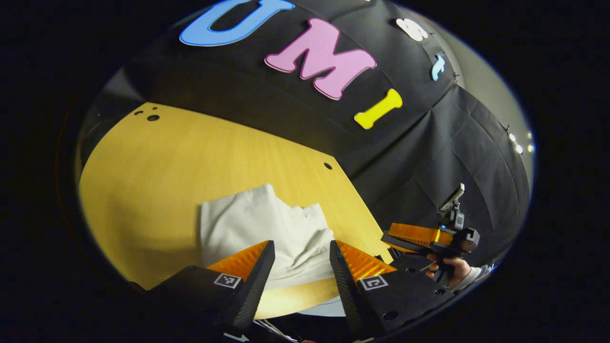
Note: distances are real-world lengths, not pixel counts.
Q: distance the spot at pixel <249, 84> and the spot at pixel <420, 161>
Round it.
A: 1.15 m
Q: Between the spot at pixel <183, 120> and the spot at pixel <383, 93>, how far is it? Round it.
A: 0.78 m
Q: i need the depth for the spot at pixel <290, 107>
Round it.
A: 0.54 m
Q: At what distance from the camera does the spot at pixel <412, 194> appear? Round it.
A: 0.90 m
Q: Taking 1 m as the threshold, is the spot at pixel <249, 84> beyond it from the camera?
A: No
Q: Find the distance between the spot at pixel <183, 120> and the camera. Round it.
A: 0.37 m
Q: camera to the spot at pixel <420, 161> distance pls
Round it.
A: 0.87 m
